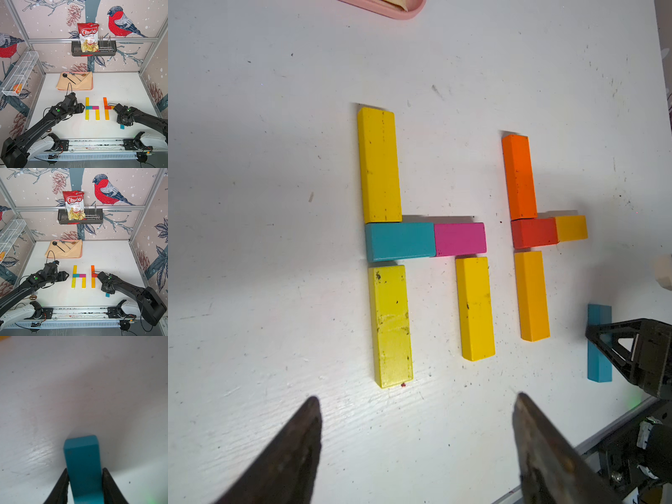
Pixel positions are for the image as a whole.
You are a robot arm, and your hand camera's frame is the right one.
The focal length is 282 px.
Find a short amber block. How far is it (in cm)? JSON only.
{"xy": [572, 227], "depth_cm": 34.9}
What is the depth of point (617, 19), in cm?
47.0
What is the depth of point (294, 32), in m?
0.222
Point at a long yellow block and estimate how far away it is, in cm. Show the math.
Location: (379, 164)
Edge pixels: (374, 107), (383, 221)
Size in the image = sqrt((383 - 374)**2 + (221 - 107)**2) = 114 px
Physical size ~ 8.9 cm
Depth = focal length * physical size / size in the image = 282 * 8.9 / 114 = 22.0 cm
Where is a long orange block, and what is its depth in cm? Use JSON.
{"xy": [519, 177], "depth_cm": 31.1}
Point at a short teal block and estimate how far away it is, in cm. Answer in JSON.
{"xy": [400, 241], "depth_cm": 23.3}
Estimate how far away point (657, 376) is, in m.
0.273
